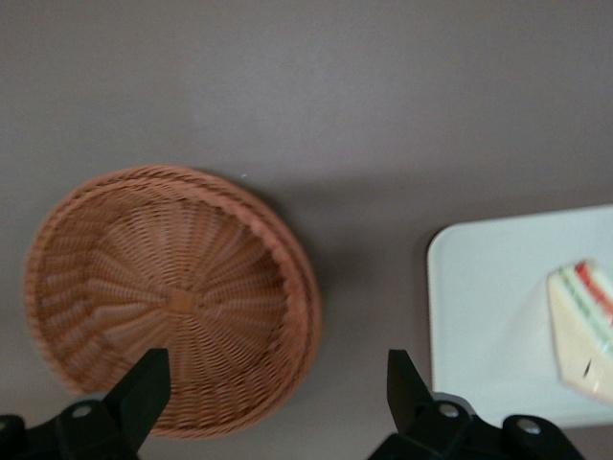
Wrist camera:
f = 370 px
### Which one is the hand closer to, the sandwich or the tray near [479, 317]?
That's the tray.

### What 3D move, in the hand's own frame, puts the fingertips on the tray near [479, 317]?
The gripper should go 206 mm to the right, 83 mm down and 244 mm forward.

